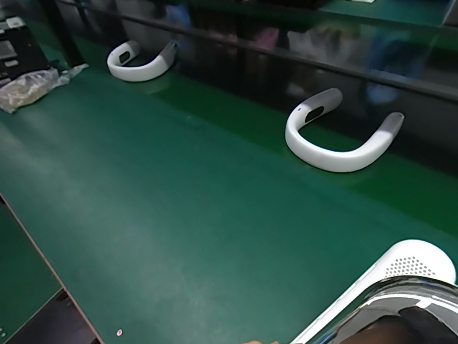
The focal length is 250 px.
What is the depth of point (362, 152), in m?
0.478
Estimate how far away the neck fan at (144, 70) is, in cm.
79.7
